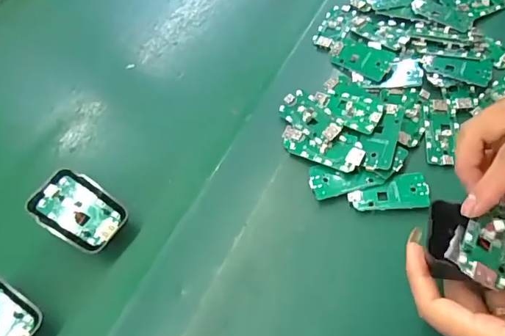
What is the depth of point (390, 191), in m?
0.353
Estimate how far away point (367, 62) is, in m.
0.424
